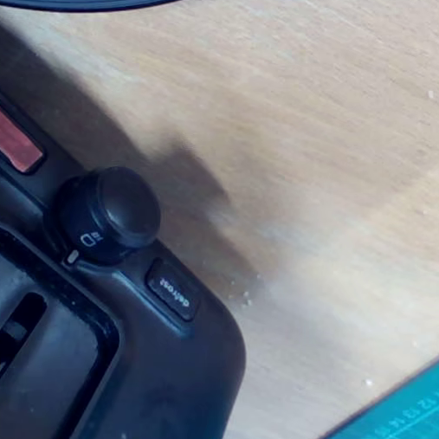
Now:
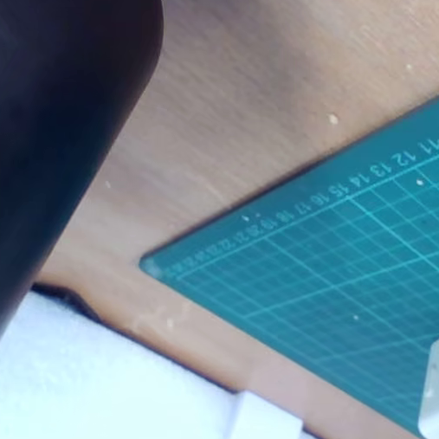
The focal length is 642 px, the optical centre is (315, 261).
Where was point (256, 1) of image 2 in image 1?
[303, 318]
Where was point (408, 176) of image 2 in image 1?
[433, 415]
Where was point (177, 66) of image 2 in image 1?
[251, 361]
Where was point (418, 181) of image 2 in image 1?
out of view
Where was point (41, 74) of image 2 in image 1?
[184, 414]
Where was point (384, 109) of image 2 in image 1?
[404, 372]
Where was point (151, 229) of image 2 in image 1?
out of view
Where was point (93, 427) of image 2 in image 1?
out of view
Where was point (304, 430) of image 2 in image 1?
out of view
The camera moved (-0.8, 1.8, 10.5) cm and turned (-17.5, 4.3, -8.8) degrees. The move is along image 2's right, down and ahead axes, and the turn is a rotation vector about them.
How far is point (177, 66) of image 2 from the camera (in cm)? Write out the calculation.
In image 1: (251, 361)
Lens distortion: small
Without the rotation = (251, 361) rotated by (17.5, -4.3, 8.8) degrees = (202, 149)
Shift in y = 149 - 66 = 83 px
Pixels from centre = 149 - 261 = -112 px
Depth = (focal length * move down - pixels from centre * move ahead) / shift = (642 * 1.8 - (-112) * 10.5) / 83 = (1155.6 - (-1176)) / 83 = 2331.6 / 83 = 28.1 cm
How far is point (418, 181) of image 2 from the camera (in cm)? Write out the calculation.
In image 1: out of view, so can't triangulate
Estimated depth: about 30.3 cm
